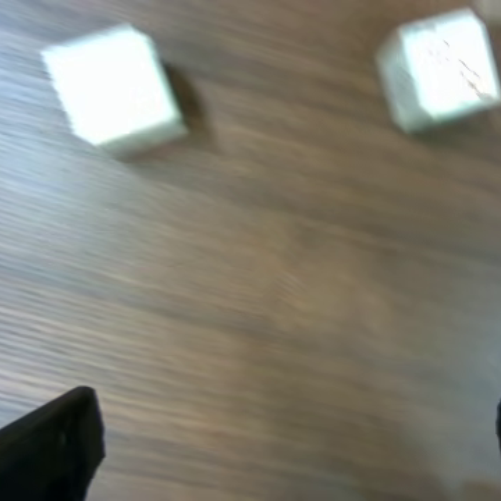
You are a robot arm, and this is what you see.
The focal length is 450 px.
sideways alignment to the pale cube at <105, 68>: 6.5 centimetres to the left
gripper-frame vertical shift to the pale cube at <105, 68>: 6.2 centimetres up
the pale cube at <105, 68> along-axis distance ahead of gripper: 8.4 centimetres
